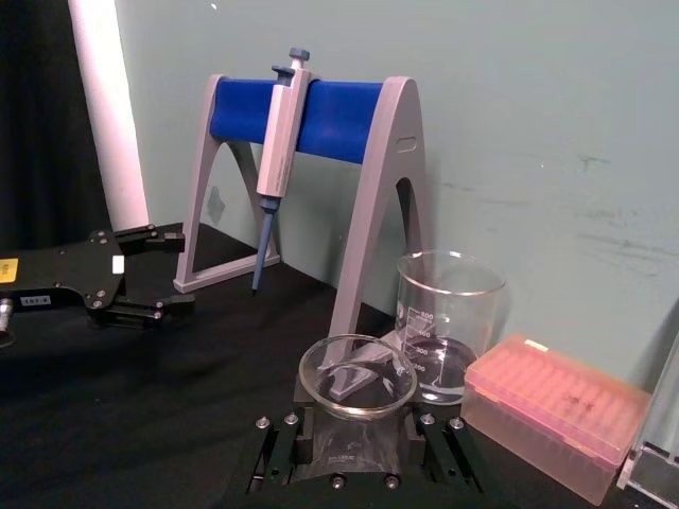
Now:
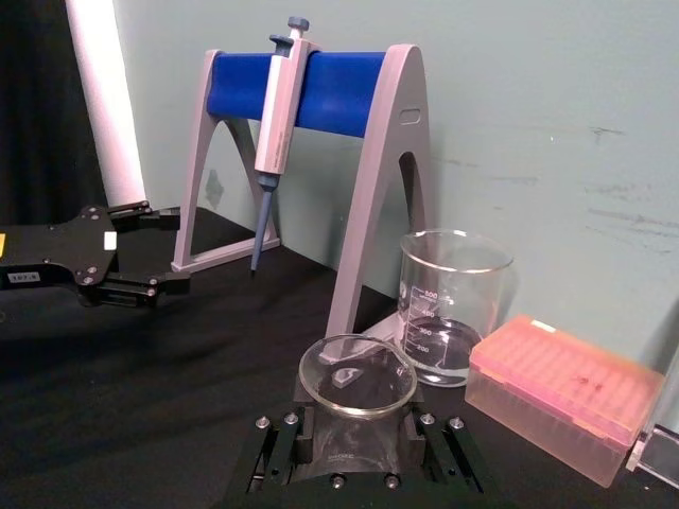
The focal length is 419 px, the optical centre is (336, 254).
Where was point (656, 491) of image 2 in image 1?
[645, 508]
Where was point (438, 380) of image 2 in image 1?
[435, 398]
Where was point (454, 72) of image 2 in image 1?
[449, 100]
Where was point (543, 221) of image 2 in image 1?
[535, 243]
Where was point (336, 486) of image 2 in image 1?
on the gripper
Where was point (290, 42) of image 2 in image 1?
[291, 73]
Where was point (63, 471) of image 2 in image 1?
[69, 489]
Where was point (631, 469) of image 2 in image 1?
[622, 487]
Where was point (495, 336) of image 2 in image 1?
[490, 355]
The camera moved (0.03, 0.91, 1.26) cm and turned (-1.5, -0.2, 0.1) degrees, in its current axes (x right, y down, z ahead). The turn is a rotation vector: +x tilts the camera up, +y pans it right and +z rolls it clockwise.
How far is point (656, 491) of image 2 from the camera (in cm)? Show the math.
In image 1: (645, 508)
Lens distortion: small
Corrected for the turn = (645, 508) rotated by (1.5, 0.2, -0.1) degrees = (643, 493)
Parallax in x = 643 - 656 = -13 px
Pixels from centre = 643 - 336 = 307 px
Depth = (focal length · move right - pixels from centre · move ahead) / parallax = (419 · 0.03 - 307 · 1.26) / (-13) = (12.57 - 386.82) / (-13) = -374.25 / (-13) = 28.8 cm
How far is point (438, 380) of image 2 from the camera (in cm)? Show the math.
In image 1: (435, 398)
Lens distortion: small
Corrected for the turn = (435, 398) rotated by (1.5, 0.2, -0.1) degrees = (436, 386)
Parallax in y = 386 - 380 = 6 px, too small to triangulate
Estimated depth ≈ 36.4 cm
